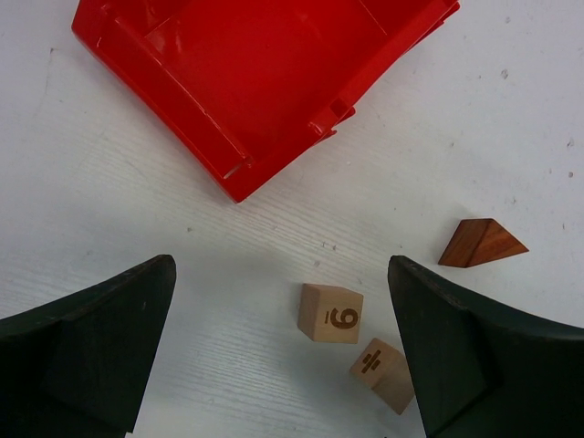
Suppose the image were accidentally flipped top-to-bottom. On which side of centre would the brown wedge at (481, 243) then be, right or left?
Right.

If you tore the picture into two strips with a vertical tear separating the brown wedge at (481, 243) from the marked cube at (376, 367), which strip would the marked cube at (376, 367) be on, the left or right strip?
Left.

